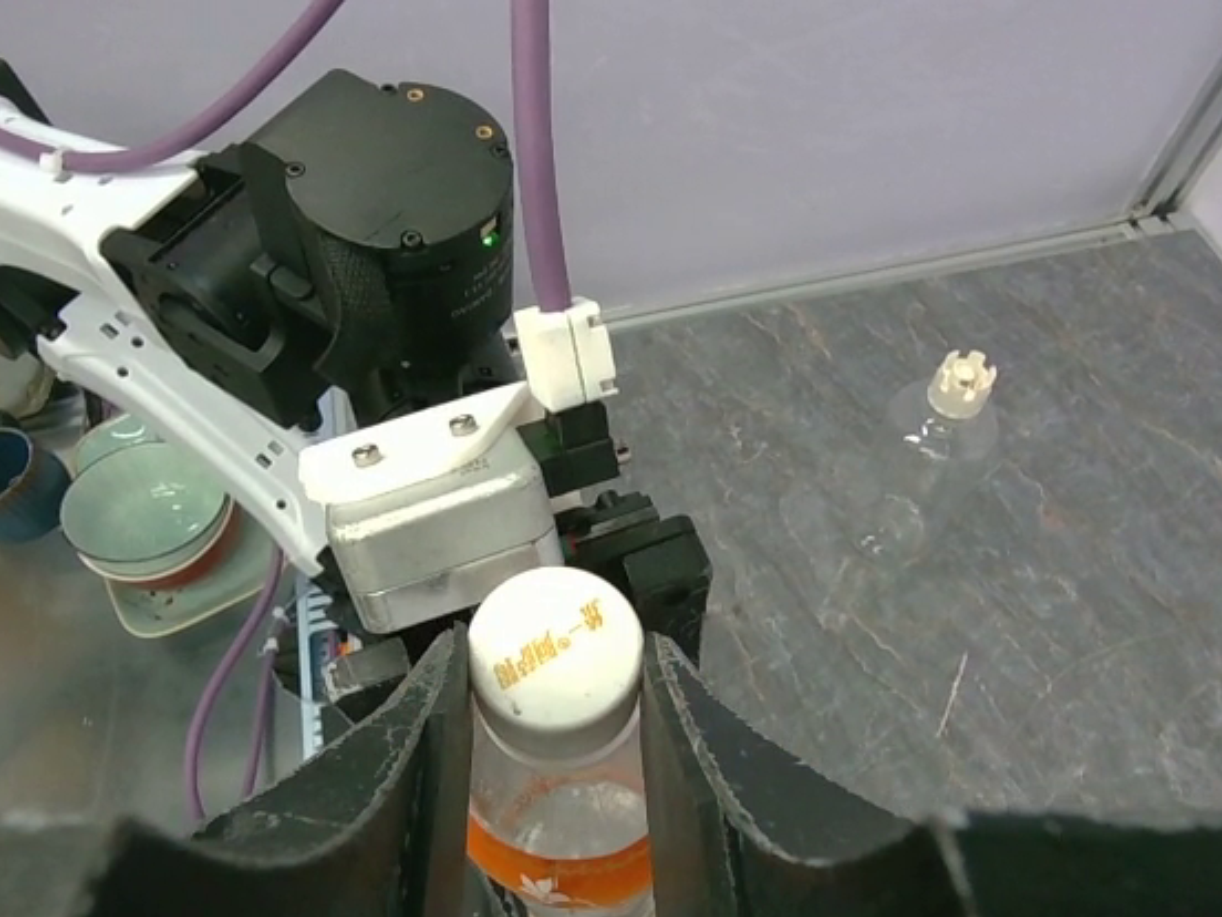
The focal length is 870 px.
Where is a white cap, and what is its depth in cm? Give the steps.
Location: (558, 636)
Opposite edges: (556, 568), (556, 758)
Apparent size = 758 - 568 = 190 px
Actual size ≈ 3.1 cm
Depth = focal length · actual size / apparent size = 870 · 3.1 / 190 = 14.2 cm
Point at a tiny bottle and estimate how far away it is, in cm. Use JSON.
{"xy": [558, 831], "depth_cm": 16.7}
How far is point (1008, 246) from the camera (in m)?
0.81
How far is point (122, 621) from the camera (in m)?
0.62
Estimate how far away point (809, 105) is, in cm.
69.4
